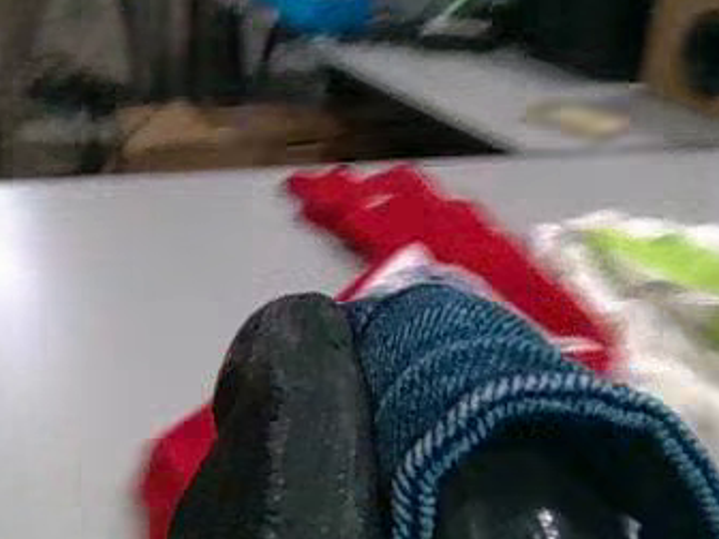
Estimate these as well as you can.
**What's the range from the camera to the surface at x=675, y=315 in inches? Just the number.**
18.4

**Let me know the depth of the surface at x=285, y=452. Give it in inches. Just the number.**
2.4

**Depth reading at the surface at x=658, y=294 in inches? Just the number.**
19.6

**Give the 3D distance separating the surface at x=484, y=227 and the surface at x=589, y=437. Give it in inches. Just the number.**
21.3

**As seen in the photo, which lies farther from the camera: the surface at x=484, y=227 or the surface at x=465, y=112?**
surface at x=465, y=112

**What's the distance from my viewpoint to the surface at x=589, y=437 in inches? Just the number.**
2.7

